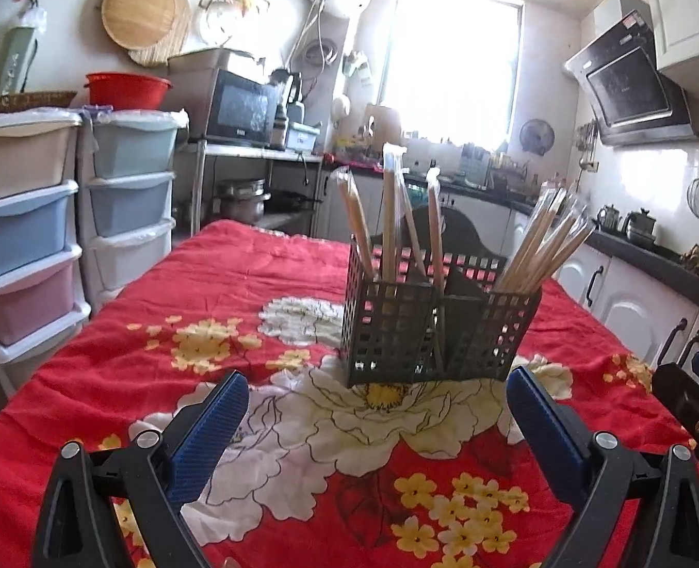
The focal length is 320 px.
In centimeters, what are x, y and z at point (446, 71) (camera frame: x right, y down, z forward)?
(77.6, -177.7, 213.4)

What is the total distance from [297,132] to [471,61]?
5.568 ft

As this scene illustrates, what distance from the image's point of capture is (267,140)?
48.69 inches

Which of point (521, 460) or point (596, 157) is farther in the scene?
point (596, 157)

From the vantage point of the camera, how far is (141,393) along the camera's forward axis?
0.676 ft

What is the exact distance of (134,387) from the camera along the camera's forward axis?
20.9 cm

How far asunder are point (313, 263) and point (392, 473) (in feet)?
1.363

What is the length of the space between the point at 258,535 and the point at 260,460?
0.184 feet

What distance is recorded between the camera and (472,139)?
2.240m

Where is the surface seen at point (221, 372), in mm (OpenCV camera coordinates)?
(-112, 76, 254)

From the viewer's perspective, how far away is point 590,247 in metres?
0.796

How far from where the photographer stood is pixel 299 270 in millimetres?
515

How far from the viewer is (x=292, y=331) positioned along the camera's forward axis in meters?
0.338

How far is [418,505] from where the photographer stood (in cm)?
16.3

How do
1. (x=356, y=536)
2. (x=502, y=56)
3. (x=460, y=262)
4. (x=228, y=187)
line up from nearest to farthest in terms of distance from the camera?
1. (x=356, y=536)
2. (x=460, y=262)
3. (x=228, y=187)
4. (x=502, y=56)

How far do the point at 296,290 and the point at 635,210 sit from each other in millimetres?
1733

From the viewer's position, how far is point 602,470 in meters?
0.045

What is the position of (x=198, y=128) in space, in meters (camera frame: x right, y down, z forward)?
(-0.520, -0.524, 0.899)

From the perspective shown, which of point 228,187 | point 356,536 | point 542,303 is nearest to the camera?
point 356,536

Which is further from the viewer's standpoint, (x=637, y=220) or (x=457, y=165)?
(x=457, y=165)

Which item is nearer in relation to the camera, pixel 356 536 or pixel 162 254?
pixel 356 536

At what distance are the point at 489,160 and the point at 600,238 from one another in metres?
1.706

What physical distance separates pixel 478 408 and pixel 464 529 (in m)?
0.126
